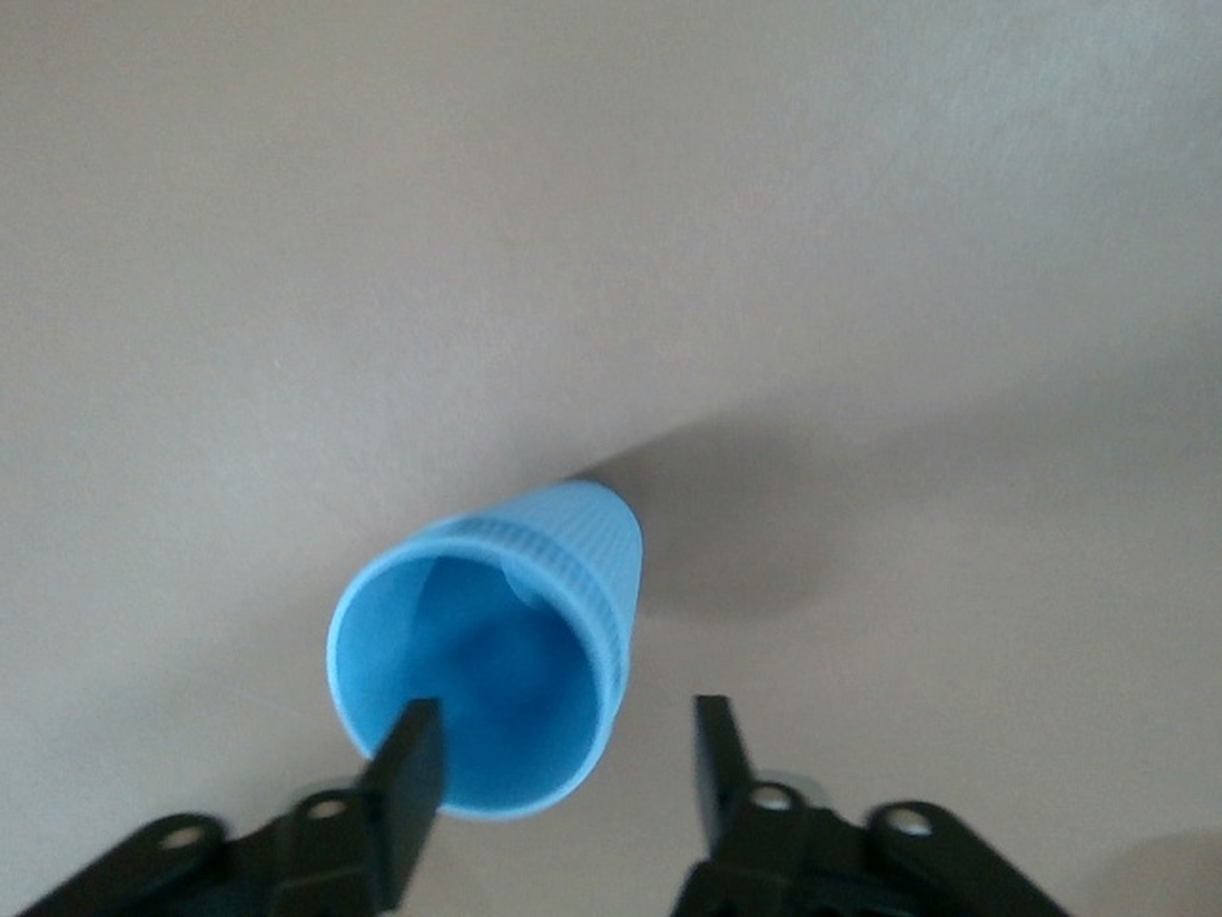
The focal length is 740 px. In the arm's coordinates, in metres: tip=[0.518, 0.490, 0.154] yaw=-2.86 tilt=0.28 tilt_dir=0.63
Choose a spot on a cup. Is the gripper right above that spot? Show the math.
Cup: pixel (499, 612)
Spot straight below the gripper: (606, 662)
Offset right in the image ≈ -0.055 m
Offset up in the image ≈ -0.015 m (measured in the arm's xy plane; from this camera angle, the point appears above the landing spot)
Image right, in the arm's axes = (cos(yaw), sin(yaw)) = (cos(-2.86), sin(-2.86)) = (-0.961, -0.278)
Image up, in the arm's axes = (-sin(yaw), cos(yaw)) = (0.278, -0.961)
Move = offset right * image right + offset up * image up = -0.055 * (-0.961, -0.278) + (-0.015) * (0.278, -0.961) = (0.049, 0.030) m
Goal = tip + move = (0.518, 0.490) + (0.049, 0.030) = (0.567, 0.520) m
Length of the move = sqrt(0.049^2 + 0.030^2) = 0.057 m
Lined up (within 0.02 m)? 0.057 >= 0.02, so no
